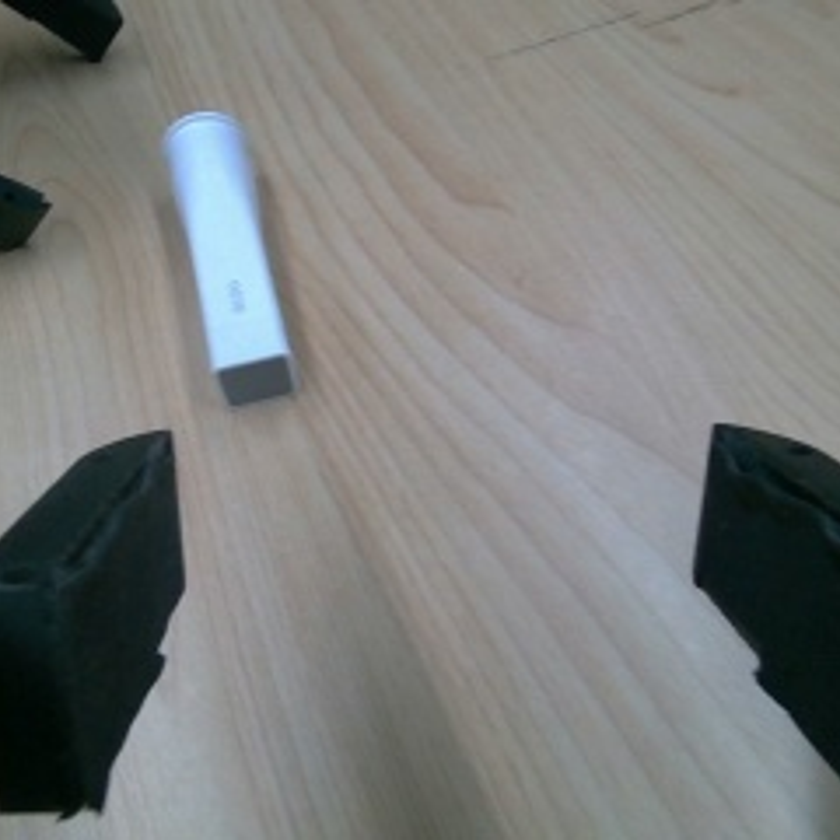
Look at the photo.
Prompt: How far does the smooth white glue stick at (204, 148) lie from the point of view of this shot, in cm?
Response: Around 21.4 centimeters.

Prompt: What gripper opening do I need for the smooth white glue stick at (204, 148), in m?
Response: Around 0.019 meters.

